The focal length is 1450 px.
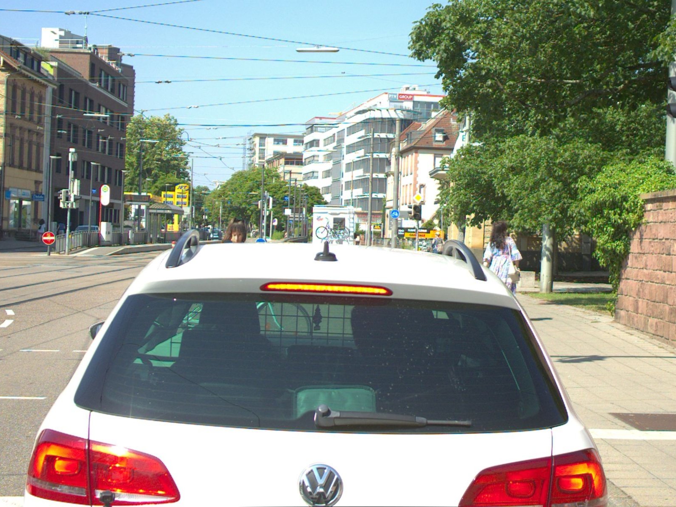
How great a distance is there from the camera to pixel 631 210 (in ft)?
71.8

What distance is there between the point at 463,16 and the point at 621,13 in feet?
10.8

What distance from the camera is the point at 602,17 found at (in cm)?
2311

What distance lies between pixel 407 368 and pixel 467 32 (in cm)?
2412

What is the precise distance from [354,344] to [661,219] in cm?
1778

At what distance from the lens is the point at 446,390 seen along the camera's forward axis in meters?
3.65

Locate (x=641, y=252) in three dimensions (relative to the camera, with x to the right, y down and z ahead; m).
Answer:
(4.64, -0.01, 22.13)

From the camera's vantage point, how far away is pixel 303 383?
3.89 m

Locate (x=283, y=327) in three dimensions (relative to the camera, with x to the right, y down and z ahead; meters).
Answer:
(-0.15, 0.20, 3.89)

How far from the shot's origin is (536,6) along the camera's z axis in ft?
83.6

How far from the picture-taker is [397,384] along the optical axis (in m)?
3.64

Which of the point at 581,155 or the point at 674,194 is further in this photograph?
the point at 581,155

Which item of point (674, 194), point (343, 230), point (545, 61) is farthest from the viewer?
point (343, 230)

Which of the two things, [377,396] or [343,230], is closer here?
[377,396]

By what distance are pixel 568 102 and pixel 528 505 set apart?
86.3 ft

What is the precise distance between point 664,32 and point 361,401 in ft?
77.0

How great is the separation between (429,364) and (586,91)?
25760 millimetres

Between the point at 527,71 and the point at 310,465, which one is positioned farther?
the point at 527,71

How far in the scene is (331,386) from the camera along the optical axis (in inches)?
150

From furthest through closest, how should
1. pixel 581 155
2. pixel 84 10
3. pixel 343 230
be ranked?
pixel 343 230 > pixel 581 155 > pixel 84 10

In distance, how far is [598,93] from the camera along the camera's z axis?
108 ft

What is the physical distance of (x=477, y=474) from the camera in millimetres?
3637

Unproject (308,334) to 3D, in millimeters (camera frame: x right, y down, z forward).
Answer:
(-77, 212, 3792)
